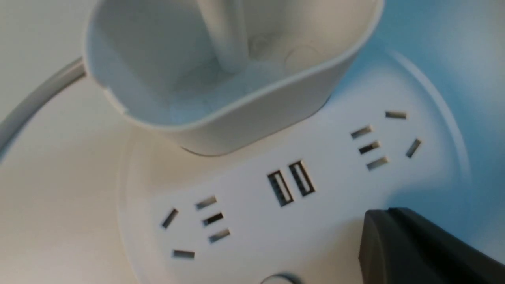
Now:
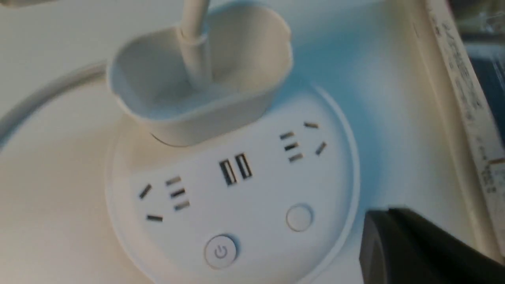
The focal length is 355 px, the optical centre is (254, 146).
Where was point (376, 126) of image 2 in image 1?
[484, 108]
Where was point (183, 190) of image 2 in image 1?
[220, 214]
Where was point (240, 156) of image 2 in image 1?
[295, 164]
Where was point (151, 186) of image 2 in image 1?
[177, 211]
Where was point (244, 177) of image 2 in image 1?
[304, 193]
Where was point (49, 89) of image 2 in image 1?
[49, 85]
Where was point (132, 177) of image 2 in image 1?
[151, 199]
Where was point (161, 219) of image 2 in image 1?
[192, 255]
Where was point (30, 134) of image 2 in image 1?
[32, 142]
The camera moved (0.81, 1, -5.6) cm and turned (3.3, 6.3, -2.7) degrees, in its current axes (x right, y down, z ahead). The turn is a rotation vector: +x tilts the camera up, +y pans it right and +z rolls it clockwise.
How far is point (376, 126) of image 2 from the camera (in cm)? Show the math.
Same point in image 1: (484, 108)
Lens distortion: small
Corrected for the turn = (484, 108) rotated by (-3.3, -6.3, 2.7) degrees = (432, 140)
Shift in x = 432 − 376 = 56 px
Pixels from centre = 432 − 254 = 178 px
Depth = (focal length × move right − pixels from centre × move ahead) / shift = (355 × 0.81 − 178 × (-5.6)) / 56 = (287.55 − (-996.8)) / 56 = 1284.35 / 56 = 22.9 cm
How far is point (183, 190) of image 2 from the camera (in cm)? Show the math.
Same point in image 1: (220, 214)
Lens distortion: small
Corrected for the turn = (220, 214) rotated by (-3.3, -6.3, 2.7) degrees = (176, 234)
Shift in y = 234 − 190 = 44 px
Pixels from centre = 234 − 146 = 88 px
Depth = (focal length × move down − pixels from centre × move ahead) / shift = (355 × 1 − 88 × (-5.6)) / 44 = (355 − (-492.8)) / 44 = 847.8 / 44 = 19.3 cm
